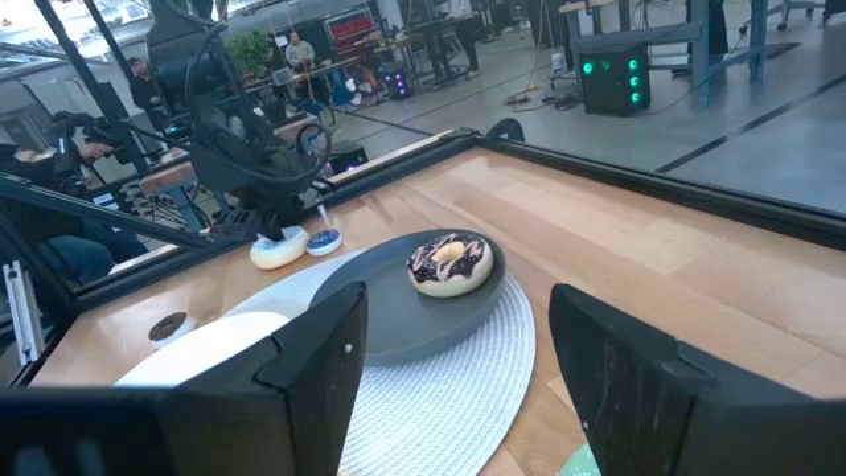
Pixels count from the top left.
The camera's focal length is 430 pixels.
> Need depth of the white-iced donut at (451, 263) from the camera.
That's 38.9 cm.
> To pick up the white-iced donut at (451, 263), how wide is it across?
Best guess: 7.8 cm.
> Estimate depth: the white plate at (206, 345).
I'd say 40.9 cm.
